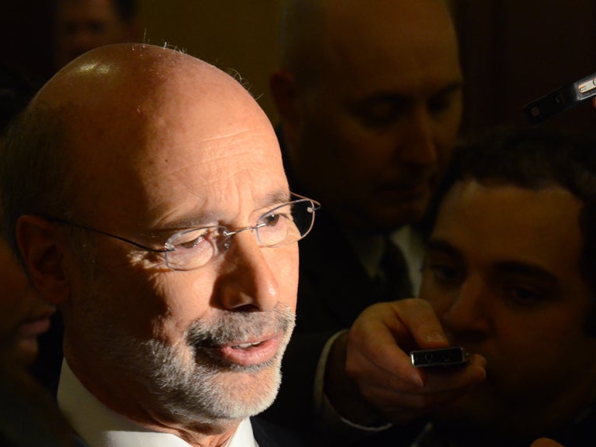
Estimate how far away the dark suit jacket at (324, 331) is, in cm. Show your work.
Opposite edges: (326, 208), (283, 424)
True size ≈ 17.3 cm
Size in pixels = √((326 - 283)² + (424 - 208)²) = 220 px
Focal length ≈ 2440 px
Distance = focal length × true size / size in pixels = 2440 × 17.3 / 220 = 191.9 cm
